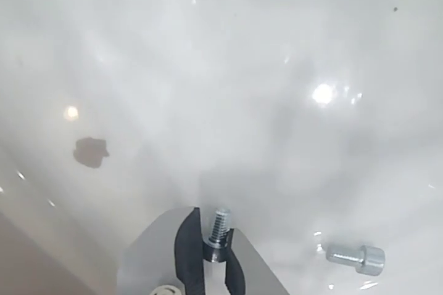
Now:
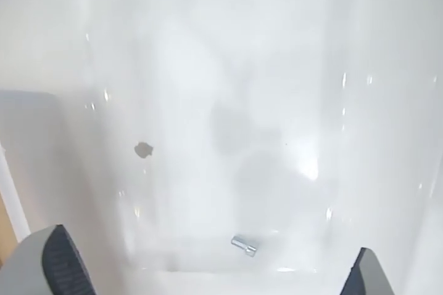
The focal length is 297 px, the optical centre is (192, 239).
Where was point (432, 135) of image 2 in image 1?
out of view
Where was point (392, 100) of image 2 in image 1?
out of view
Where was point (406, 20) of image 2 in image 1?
out of view
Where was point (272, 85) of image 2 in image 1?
out of view
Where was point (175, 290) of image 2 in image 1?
out of view
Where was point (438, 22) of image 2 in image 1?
out of view
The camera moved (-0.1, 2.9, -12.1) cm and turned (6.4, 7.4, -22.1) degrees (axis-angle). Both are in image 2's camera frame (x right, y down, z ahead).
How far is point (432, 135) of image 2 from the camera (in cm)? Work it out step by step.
Match in image 1: out of view, so can't triangulate
Depth ≈ 17.7 cm
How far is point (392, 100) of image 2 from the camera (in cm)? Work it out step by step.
Match in image 1: out of view, so can't triangulate
Depth ≈ 17.5 cm
